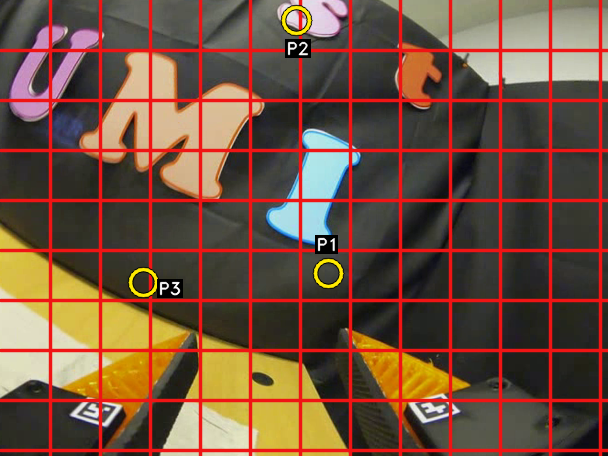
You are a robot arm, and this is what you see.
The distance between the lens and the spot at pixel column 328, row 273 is 0.75 m.
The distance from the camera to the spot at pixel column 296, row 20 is 0.59 m.
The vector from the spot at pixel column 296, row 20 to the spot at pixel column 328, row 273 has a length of 0.77 m.
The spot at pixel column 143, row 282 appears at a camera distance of 0.65 m.
